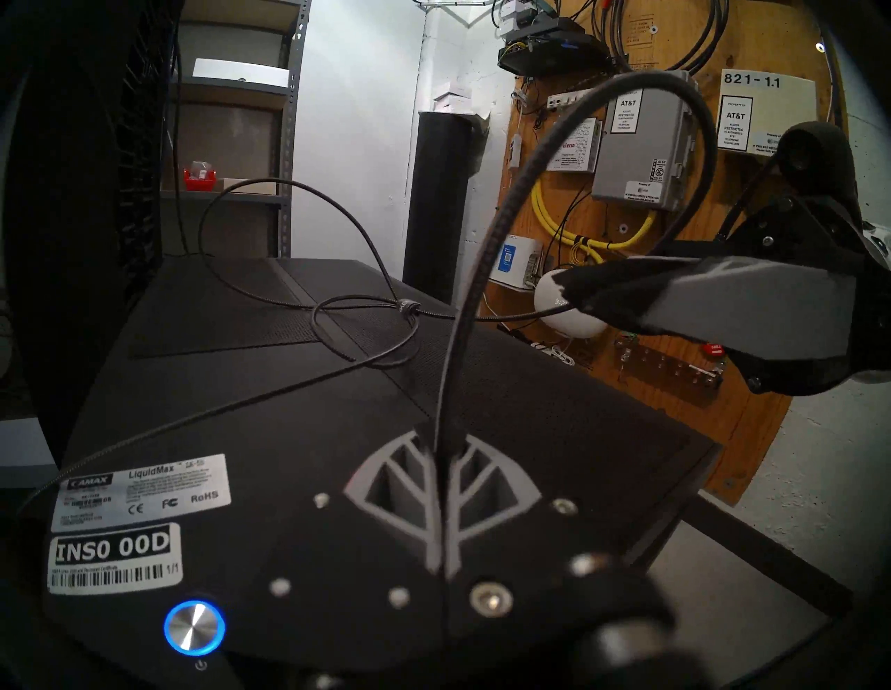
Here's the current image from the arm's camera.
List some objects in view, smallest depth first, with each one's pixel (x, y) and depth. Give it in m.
- gray utility box: [648, 141]; 0.789 m
- beige wall box: [203, 67]; 0.893 m
- red plastic object: [207, 184]; 1.046 m
- beige wall box: [578, 153]; 1.055 m
- white round device: [573, 323]; 1.066 m
- beige wall box: [269, 188]; 1.159 m
- yellow cable: [539, 208]; 1.262 m
- white cardboard box: [451, 103]; 1.430 m
- white cardboard box: [446, 89]; 1.456 m
- black cylinder: [441, 175]; 1.535 m

